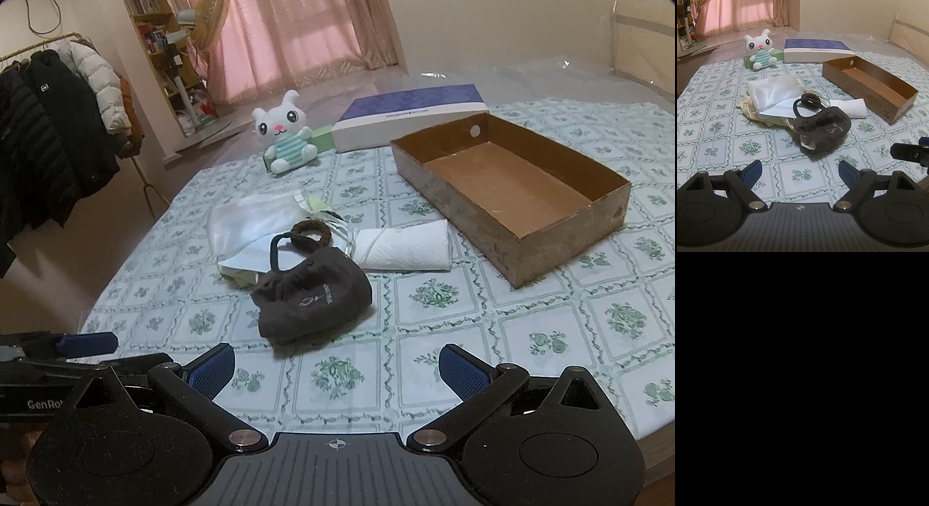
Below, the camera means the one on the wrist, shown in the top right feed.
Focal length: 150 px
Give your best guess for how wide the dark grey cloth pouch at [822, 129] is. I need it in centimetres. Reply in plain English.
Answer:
A gripper closing on the dark grey cloth pouch at [822, 129] needs an opening of about 11.8cm.
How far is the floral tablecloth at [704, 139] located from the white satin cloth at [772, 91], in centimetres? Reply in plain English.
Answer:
The Euclidean distance from the floral tablecloth at [704, 139] to the white satin cloth at [772, 91] measures 22.1cm.
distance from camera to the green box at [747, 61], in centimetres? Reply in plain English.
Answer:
The green box at [747, 61] lies at roughly 61.6cm from the camera.
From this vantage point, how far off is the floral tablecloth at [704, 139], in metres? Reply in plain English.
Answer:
The camera sees the floral tablecloth at [704, 139] at a depth of 0.332m.
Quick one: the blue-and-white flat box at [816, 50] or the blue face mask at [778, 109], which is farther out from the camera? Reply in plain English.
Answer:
Of the blue face mask at [778, 109] and the blue-and-white flat box at [816, 50], the camera is farther from the blue-and-white flat box.
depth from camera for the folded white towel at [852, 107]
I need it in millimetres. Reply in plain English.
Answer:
The folded white towel at [852, 107] is at a depth of 396mm.
